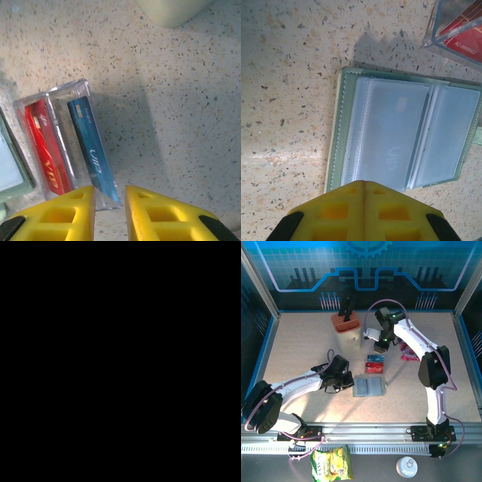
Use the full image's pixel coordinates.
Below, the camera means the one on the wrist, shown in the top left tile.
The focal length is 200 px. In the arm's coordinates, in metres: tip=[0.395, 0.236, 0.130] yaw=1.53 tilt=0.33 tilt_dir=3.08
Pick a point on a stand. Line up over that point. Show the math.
Stand: pixel (53, 96)
Where the gripper would land: (108, 157)
Gap right in the image ≈ -0.056 m
Gap up in the image ≈ 0.048 m
Image right, in the arm's axes = (cos(yaw), sin(yaw)) = (cos(1.53), sin(1.53)) = (0.041, 0.999)
Image up, in the arm's axes = (-sin(yaw), cos(yaw)) = (-0.999, 0.041)
Move = gap right × image right + gap up × image up = -0.056 × (0.041, 0.999) + 0.048 × (-0.999, 0.041) = (-0.050, -0.054) m
Goal = tip + move = (0.395, 0.236) + (-0.050, -0.054) = (0.345, 0.182) m
Length of the move = √((-0.050)² + (-0.054)²) = 0.074 m
Already lined up (within 0.02 m)? 0.074 ≥ 0.02, so no
